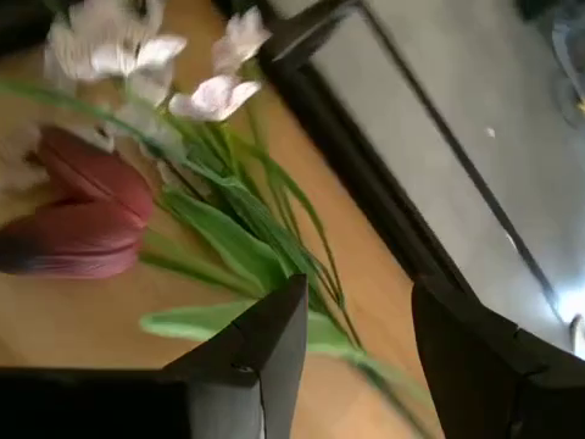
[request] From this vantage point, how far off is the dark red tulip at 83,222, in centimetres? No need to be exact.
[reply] About 15 centimetres.
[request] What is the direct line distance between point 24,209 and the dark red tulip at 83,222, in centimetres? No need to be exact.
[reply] About 3 centimetres.
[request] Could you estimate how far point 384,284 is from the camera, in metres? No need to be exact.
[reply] About 0.23 metres.
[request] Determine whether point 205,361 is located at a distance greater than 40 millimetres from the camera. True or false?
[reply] True.
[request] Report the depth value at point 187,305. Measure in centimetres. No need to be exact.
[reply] About 18 centimetres.
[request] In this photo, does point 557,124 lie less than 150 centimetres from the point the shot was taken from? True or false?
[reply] False.
